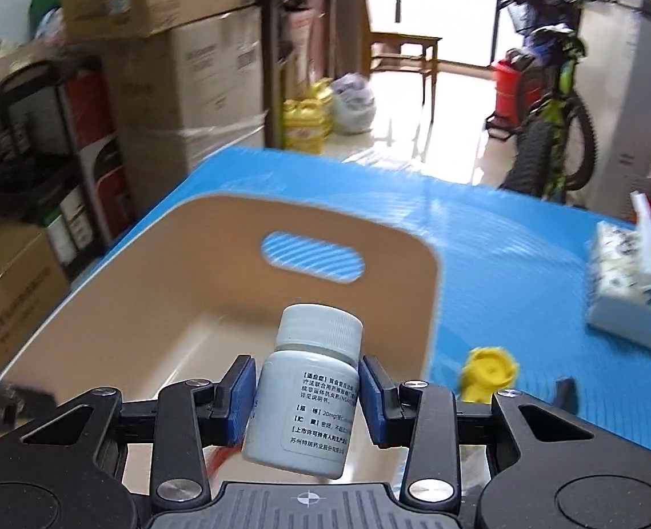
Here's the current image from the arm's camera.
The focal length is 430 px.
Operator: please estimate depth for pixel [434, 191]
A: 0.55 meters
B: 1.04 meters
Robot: A: 0.55 meters
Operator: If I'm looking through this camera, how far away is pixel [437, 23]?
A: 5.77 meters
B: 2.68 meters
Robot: B: 2.68 meters
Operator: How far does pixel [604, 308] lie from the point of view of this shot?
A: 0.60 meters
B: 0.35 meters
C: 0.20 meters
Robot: B: 0.35 meters
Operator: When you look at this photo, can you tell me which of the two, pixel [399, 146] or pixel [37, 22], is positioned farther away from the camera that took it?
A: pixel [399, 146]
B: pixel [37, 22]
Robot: A: pixel [399, 146]
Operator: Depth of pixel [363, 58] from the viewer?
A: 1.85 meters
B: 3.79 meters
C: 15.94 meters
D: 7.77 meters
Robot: A: 1.85 meters
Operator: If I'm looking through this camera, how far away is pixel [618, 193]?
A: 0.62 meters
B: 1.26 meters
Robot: B: 1.26 meters
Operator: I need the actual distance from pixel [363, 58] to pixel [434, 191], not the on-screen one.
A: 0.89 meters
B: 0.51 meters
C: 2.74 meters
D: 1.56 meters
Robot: D: 1.56 meters
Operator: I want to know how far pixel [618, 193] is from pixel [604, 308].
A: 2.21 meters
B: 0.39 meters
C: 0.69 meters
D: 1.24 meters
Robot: D: 1.24 meters
